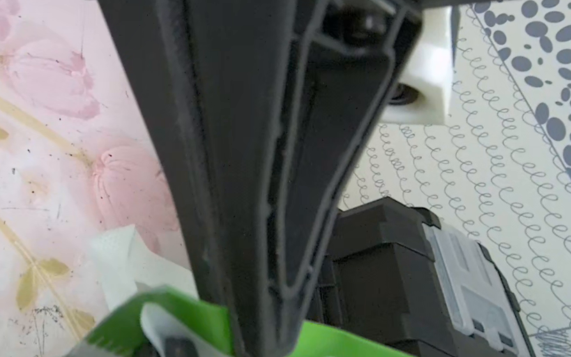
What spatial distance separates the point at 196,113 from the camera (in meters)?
0.085

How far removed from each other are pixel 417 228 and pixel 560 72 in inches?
11.94

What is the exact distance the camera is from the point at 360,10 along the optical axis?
101 mm

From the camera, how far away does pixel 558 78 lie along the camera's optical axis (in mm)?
621

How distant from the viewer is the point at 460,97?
26.94 inches

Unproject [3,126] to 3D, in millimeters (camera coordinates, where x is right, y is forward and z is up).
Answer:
(-239, 354, 38)

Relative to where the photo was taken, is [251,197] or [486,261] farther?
[486,261]

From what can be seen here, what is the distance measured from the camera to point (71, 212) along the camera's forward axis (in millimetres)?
382

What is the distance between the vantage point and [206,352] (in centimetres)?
10.8

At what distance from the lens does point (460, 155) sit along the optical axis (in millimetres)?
668

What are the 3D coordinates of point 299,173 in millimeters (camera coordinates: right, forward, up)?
(2, 111, 2)

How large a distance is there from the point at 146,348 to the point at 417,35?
3.35 inches

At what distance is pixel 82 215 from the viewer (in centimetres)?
38.9

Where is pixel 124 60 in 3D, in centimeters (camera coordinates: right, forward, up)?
(-3.0, 8.4, 2.1)

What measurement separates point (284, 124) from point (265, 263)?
26 millimetres

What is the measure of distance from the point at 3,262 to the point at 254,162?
0.321 meters

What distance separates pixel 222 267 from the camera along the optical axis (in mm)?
94

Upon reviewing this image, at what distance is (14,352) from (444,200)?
0.525 meters

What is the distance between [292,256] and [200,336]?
25 millimetres
